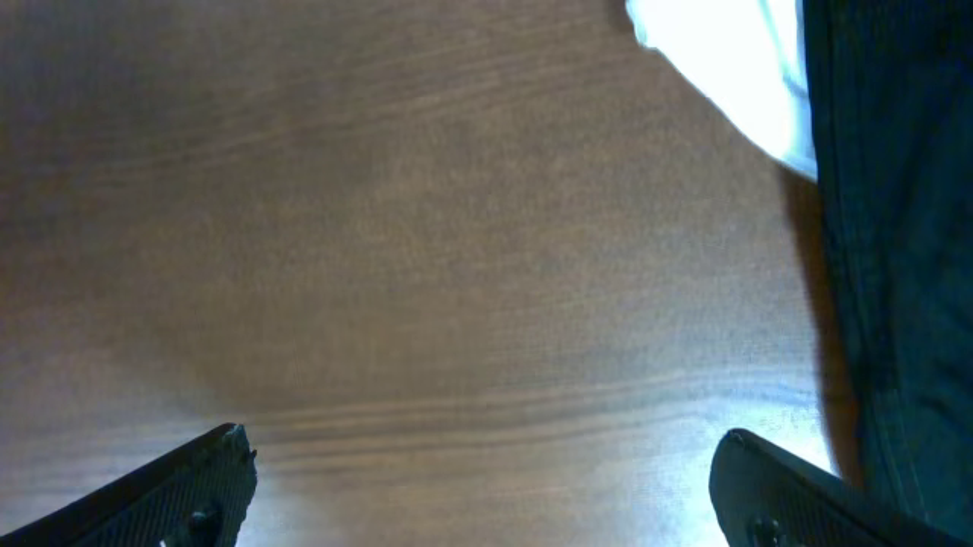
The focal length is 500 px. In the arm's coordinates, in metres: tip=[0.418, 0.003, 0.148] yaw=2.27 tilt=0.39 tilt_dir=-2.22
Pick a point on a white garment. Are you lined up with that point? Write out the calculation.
White garment: pixel (732, 40)
Going straight down, the gripper lands at: (511, 324)
Gap right in the image ≈ 0.102 m
Gap up in the image ≈ 0.137 m
Image right, in the arm's axes = (cos(yaw), sin(yaw)) = (cos(2.27), sin(2.27)) = (-0.644, 0.765)
Image up, in the arm's axes = (-sin(yaw), cos(yaw)) = (-0.765, -0.644)
Move = gap right · image right + gap up · image up = 0.102 · (-0.644, 0.765) + 0.137 · (-0.765, -0.644) = (-0.170, -0.010) m
Target = tip + move = (0.418, 0.003) + (-0.170, -0.010) = (0.248, -0.007) m
Length of the move = √((-0.170)² + (-0.010)²) = 0.170 m
Lined up (within 0.02 m)? 0.170 ≥ 0.02, so no
